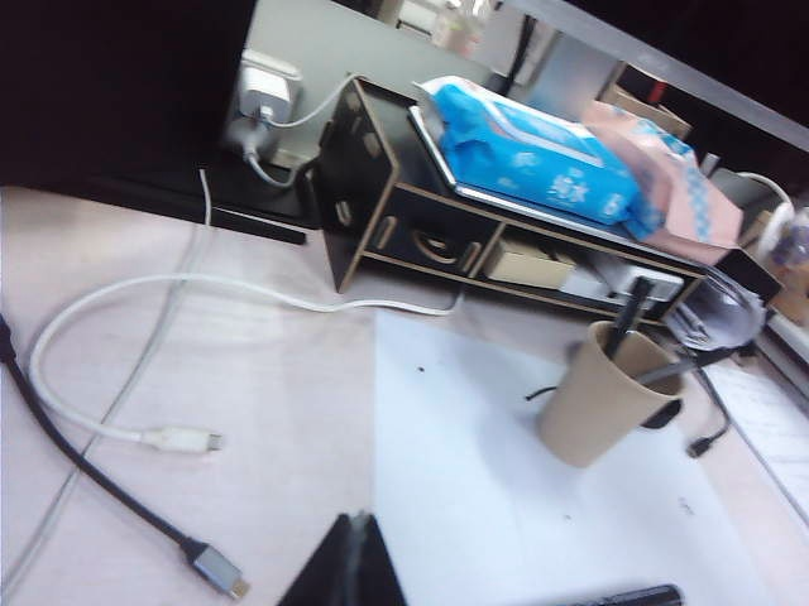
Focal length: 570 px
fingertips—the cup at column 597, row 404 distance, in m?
Around 0.331 m, I'd say.
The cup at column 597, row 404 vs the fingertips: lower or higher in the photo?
The cup at column 597, row 404 is higher in the photo.
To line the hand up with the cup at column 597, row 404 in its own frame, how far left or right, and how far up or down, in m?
Shift 0.132 m right and 0.173 m down.
